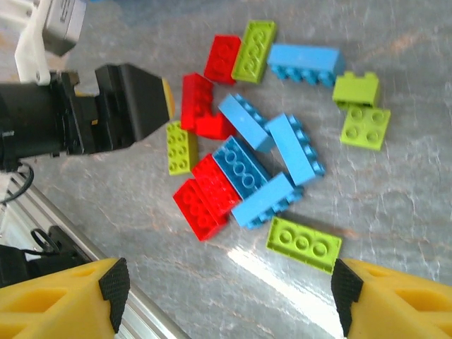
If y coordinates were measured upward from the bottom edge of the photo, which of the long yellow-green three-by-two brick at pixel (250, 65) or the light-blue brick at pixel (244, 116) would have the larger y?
The long yellow-green three-by-two brick.
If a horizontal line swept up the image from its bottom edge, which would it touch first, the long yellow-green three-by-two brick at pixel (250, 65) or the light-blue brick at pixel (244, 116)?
The light-blue brick.
